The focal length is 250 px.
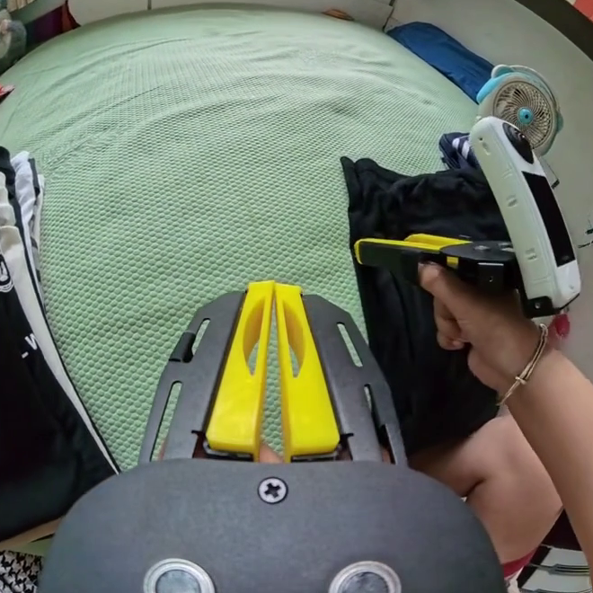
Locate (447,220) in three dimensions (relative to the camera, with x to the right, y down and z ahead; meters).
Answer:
(0.229, -0.113, 0.335)

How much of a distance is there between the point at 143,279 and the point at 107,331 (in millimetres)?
61

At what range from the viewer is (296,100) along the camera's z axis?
14.10 inches

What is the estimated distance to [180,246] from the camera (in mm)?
233

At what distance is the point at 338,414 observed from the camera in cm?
6.9

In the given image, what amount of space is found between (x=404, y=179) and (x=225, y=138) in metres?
0.263

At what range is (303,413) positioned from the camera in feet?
0.228

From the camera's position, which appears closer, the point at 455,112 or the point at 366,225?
the point at 366,225

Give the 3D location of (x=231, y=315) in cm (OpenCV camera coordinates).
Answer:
(-2.6, 0.8, 9.8)

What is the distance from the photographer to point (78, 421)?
133mm

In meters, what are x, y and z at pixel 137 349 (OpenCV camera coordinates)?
(-0.144, 0.048, 0.200)

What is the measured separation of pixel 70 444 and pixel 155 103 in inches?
17.70

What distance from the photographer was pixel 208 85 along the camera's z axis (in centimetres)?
32.9

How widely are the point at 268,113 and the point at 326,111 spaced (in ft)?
0.358

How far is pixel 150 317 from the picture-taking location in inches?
8.22

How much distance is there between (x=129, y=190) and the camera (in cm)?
23.4

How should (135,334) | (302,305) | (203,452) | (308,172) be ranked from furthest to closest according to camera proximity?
(308,172)
(135,334)
(302,305)
(203,452)

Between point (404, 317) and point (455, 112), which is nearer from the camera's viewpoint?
point (404, 317)

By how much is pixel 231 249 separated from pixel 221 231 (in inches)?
0.93

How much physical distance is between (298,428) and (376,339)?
207 millimetres

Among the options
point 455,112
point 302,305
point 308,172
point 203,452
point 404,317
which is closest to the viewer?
point 203,452

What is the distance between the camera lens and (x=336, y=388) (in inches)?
3.00

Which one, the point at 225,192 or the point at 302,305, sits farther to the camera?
the point at 225,192
